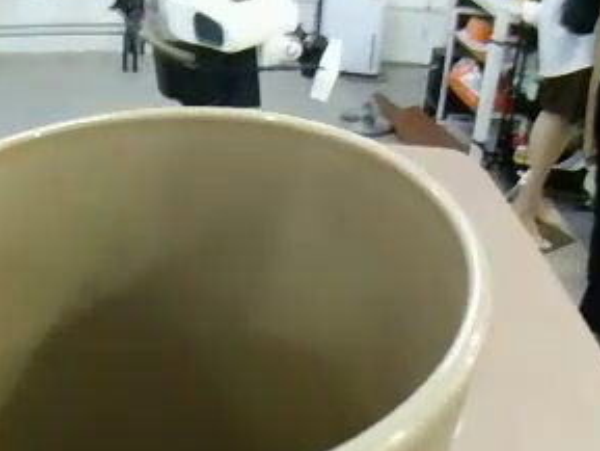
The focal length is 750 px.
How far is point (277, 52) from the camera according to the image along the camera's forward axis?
0.56 metres

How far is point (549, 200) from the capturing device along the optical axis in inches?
116.08

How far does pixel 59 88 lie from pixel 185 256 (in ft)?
11.63

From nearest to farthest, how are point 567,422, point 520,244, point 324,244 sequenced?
point 324,244 < point 567,422 < point 520,244

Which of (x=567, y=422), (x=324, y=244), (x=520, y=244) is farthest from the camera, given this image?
(x=520, y=244)

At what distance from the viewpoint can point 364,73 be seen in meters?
3.96

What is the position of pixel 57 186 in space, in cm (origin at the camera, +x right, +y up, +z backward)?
(-3.8, 0.7, -11.6)

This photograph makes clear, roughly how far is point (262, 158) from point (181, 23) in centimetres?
44.0

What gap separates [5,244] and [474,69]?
323.2 centimetres

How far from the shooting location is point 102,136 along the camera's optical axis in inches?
4.60

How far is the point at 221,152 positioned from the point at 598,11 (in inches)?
79.77

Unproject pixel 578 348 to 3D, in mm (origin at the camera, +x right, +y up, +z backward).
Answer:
(261, -105, -667)

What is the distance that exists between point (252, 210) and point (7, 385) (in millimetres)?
51

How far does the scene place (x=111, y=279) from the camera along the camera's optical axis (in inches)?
4.99

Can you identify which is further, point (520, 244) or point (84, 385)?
point (520, 244)

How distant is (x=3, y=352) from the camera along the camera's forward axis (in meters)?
0.12

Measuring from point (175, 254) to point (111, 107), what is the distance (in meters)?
3.26

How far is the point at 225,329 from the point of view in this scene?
0.13 m

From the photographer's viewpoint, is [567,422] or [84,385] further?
[567,422]

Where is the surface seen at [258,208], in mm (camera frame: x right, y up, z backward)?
(-7, 3, -123)

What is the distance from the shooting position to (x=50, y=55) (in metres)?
3.85

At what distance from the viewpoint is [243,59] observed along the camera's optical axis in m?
0.55
